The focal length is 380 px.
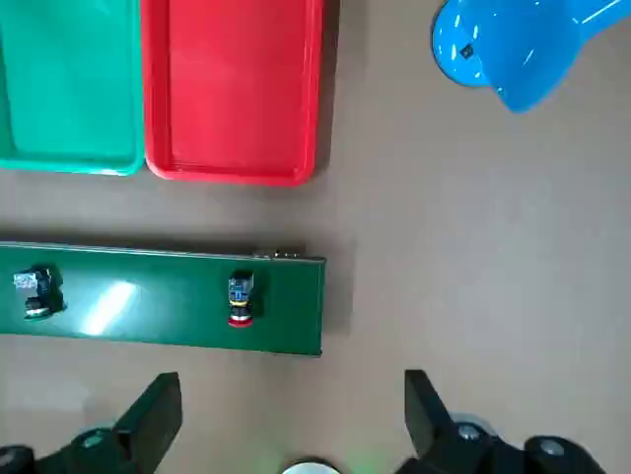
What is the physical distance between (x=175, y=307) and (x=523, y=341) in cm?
58.9

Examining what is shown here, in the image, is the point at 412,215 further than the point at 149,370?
No

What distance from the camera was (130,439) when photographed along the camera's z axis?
10.6cm

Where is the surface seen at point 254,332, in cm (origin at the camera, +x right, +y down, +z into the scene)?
(-9.8, 14.7, 60.3)

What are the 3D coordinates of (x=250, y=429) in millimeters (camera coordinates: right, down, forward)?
(-125, 360, 719)

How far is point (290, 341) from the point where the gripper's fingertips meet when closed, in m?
0.461

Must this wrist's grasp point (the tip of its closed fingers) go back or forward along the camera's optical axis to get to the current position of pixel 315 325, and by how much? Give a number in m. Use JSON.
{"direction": "forward", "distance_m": 0.440}

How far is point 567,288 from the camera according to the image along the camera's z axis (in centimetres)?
63.6

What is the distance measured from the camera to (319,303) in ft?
1.933

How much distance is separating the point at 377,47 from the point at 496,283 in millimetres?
425

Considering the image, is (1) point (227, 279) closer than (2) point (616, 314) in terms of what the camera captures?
Yes

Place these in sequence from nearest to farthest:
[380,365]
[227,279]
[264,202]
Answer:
[227,279] < [264,202] < [380,365]

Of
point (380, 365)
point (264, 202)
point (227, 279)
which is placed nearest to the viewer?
point (227, 279)

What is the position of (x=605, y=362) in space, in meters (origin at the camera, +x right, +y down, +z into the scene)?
(0.504, 0.216, 0.660)

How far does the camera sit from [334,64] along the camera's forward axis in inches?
22.77

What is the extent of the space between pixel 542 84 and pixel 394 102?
309mm

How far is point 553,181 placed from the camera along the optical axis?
0.601 metres

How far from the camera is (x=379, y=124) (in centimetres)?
59.5

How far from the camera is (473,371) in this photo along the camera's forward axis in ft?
2.216

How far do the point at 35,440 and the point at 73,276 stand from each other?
404 mm

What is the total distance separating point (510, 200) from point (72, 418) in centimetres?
89.0

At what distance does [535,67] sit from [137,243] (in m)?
0.614

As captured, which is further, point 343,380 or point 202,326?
point 343,380

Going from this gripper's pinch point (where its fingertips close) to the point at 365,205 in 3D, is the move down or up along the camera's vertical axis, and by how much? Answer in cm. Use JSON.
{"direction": "up", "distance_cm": 10.8}

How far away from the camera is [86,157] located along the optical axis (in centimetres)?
62.2

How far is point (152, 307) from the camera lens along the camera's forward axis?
0.602 meters

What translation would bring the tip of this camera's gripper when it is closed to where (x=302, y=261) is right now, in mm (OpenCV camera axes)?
(-13, -21, 421)
